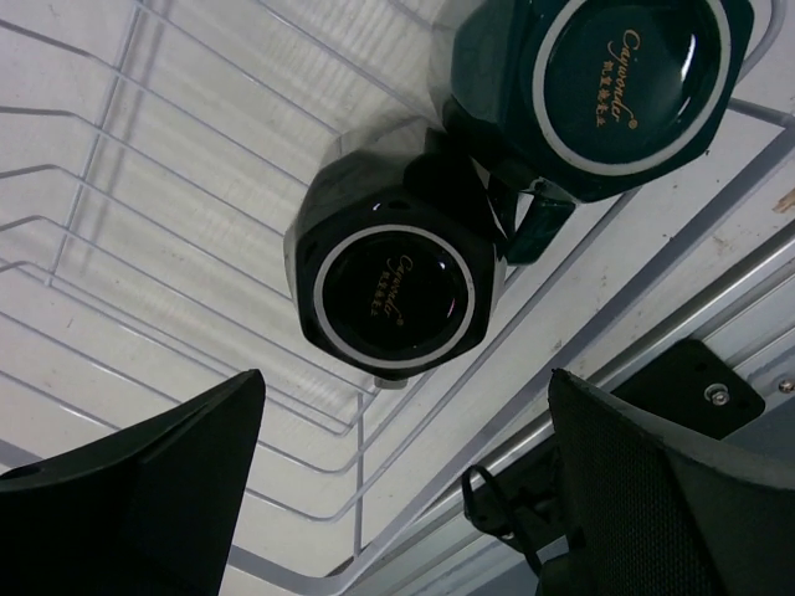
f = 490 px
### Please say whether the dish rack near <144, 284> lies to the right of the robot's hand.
no

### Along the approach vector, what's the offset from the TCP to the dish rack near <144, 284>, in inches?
4.6 inches

